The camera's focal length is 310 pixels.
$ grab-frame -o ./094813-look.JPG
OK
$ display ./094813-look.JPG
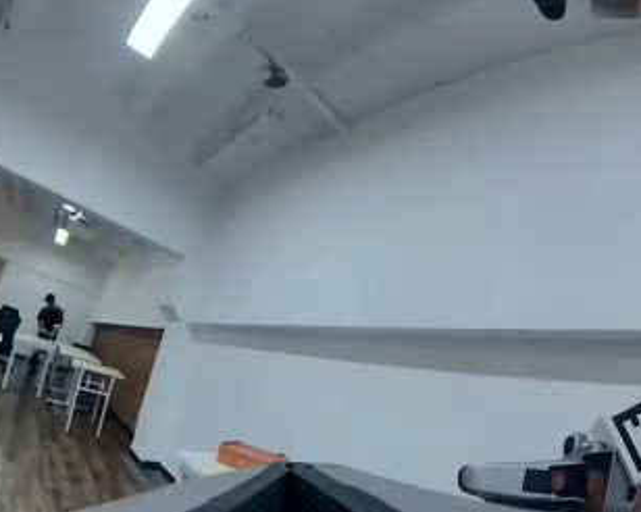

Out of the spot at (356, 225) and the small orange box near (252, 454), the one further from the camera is the spot at (356, 225).
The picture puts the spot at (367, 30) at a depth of 1.92 m.
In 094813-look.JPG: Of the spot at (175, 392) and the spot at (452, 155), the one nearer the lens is the spot at (452, 155).
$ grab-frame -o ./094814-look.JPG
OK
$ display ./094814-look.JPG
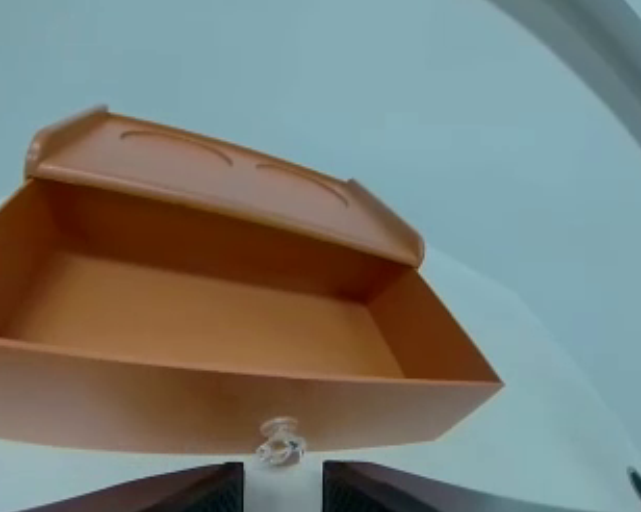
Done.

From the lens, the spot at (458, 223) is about 0.85 m away.
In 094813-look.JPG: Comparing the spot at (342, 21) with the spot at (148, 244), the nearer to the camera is the spot at (342, 21).
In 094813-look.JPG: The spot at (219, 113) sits 2.88 m from the camera.
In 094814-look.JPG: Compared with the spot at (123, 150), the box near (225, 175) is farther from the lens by 0.04 m.
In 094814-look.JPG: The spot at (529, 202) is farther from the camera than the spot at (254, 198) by 0.64 m.
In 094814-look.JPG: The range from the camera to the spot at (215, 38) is 0.65 m.
